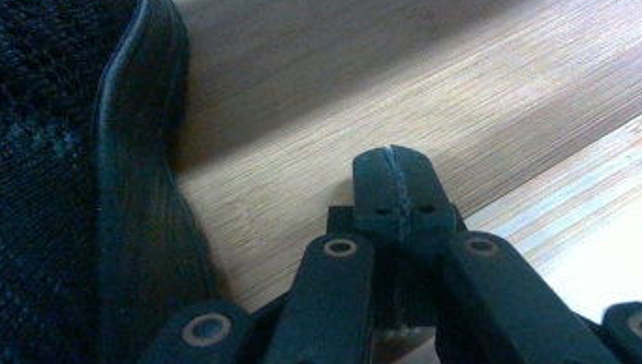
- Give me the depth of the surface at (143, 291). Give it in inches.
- 3.0 in
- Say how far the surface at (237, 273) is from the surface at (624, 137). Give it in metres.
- 0.115 m
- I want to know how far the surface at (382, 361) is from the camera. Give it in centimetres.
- 8.3 cm
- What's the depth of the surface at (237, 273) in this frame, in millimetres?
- 114 mm
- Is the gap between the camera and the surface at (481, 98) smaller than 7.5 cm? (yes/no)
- No
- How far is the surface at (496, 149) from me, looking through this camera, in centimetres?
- 11.8 cm
